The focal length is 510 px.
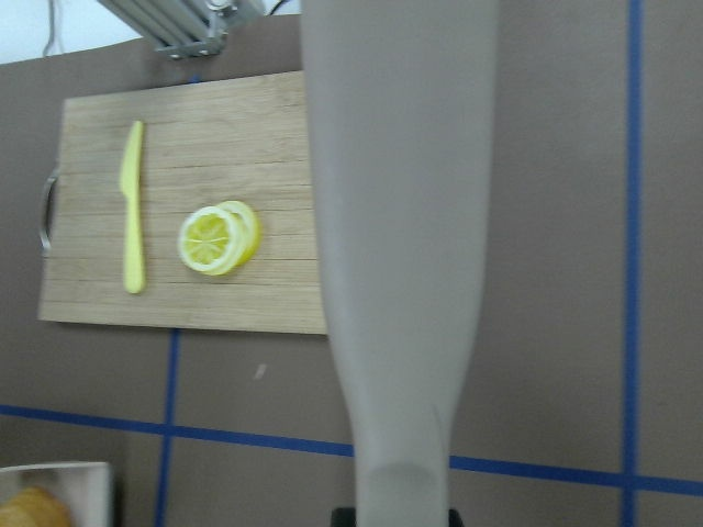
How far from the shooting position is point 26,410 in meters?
0.499

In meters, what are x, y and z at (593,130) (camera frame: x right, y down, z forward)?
(0.190, -0.104, 0.401)

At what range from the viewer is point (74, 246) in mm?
502

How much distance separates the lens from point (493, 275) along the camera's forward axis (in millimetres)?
409

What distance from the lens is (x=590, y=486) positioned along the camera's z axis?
0.373 m

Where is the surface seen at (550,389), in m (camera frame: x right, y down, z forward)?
(0.151, 0.097, 0.388)

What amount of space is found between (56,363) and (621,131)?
1.791 feet

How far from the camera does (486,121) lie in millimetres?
136

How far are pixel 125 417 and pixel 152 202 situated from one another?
203 millimetres

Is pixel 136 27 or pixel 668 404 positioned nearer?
pixel 668 404

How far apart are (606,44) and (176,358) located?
0.453 meters

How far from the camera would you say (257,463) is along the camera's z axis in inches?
17.20

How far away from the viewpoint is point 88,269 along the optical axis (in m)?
0.497

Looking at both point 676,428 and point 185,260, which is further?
point 185,260

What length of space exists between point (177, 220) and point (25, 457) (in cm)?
27.6

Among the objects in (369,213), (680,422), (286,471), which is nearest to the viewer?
(369,213)

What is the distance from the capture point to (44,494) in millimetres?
467

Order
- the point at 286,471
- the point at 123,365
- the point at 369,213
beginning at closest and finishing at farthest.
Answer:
the point at 369,213 < the point at 286,471 < the point at 123,365

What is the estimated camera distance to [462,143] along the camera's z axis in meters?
0.131

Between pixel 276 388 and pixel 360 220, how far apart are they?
1.115ft

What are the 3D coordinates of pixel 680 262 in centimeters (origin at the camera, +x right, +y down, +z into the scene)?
(24.0, 0.1, 37.1)

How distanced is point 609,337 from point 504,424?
0.102 m

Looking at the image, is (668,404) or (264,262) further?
(264,262)
